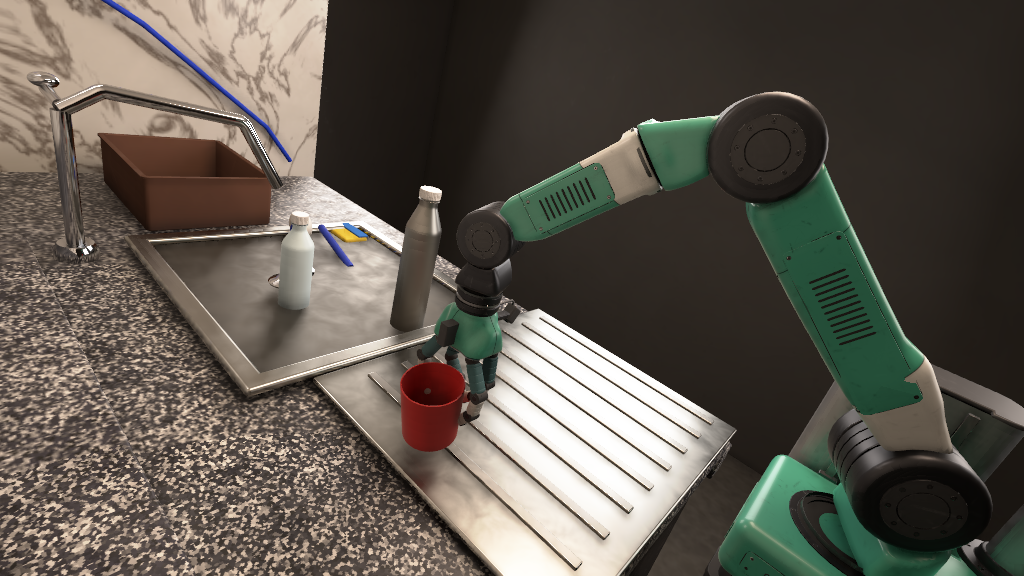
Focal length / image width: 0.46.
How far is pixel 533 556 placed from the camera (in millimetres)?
590

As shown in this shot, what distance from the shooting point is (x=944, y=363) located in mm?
1842

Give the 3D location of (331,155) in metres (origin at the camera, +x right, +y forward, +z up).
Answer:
(-1.100, 2.977, 0.808)

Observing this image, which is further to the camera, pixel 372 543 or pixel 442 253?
pixel 442 253

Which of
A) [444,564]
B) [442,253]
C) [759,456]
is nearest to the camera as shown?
[444,564]

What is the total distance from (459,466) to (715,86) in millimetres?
2155

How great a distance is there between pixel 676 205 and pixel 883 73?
0.91m

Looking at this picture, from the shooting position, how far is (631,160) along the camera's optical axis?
1.614 ft

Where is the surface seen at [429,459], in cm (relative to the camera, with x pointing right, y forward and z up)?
(-11.6, 68.8, -24.2)

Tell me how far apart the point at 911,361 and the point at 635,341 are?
2.24m

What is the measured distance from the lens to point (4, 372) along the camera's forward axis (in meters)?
0.65

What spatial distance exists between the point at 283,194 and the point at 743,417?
7.267 feet

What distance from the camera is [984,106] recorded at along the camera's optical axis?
1.67 meters

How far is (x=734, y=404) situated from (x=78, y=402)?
2.43 metres

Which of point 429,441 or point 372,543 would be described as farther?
point 429,441

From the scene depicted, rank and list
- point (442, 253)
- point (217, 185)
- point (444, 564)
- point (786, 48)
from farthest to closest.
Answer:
1. point (442, 253)
2. point (786, 48)
3. point (217, 185)
4. point (444, 564)

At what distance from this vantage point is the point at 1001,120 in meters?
1.65

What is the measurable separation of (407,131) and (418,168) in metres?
0.29

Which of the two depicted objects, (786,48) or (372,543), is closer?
(372,543)

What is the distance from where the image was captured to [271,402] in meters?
0.74

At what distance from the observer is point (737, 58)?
2132mm

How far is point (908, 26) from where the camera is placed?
1.76 metres

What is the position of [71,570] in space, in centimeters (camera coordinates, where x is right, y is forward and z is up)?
(-41.4, 45.9, -26.5)
